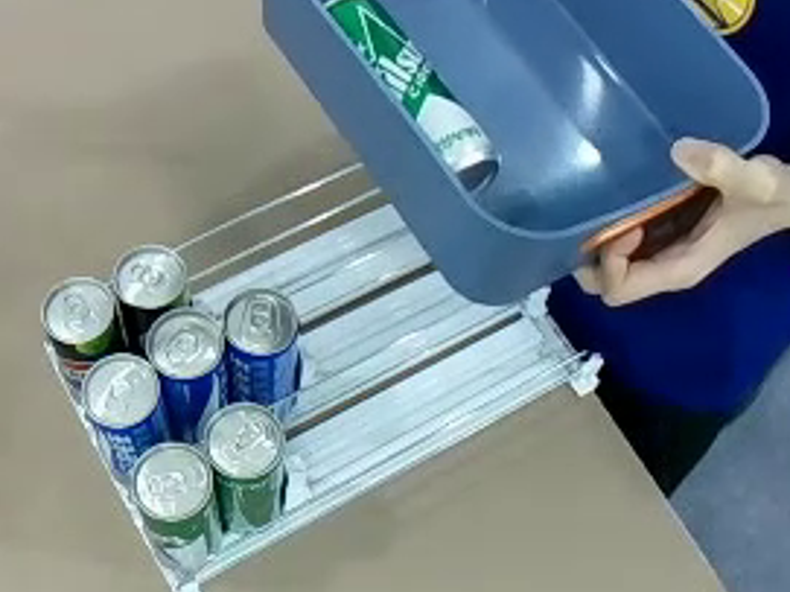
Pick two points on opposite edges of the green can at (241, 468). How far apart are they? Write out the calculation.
Actual size: about 4.6 cm
Opposite edges: (213, 474), (285, 459)
Size in pixels = sqrt((285 - 213)^2 + (474 - 459)^2) = 74 px
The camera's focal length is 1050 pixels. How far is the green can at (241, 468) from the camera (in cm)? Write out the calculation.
Depth = focal length * actual size / size in pixels = 1050 * 4.6 / 74 = 65.3 cm
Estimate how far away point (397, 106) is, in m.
0.52
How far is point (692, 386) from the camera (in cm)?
92.6
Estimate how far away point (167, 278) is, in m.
0.71
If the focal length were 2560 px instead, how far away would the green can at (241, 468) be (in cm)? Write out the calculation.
Depth = focal length * actual size / size in pixels = 2560 * 4.6 / 74 = 159.1 cm
